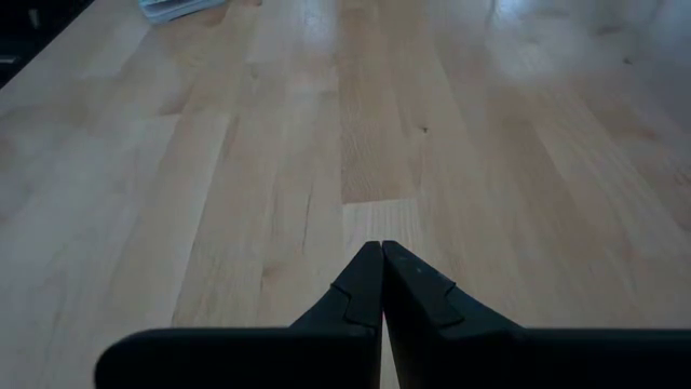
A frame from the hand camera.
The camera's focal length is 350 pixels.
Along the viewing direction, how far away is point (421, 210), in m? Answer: Around 0.199 meters
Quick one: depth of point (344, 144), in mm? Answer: Around 240 millimeters
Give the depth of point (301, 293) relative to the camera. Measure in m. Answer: Around 0.174 meters
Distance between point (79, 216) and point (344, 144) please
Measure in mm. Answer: Around 177 millimeters
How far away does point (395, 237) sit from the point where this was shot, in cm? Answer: Around 18.9 centimeters
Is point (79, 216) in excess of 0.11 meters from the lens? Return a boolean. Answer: True
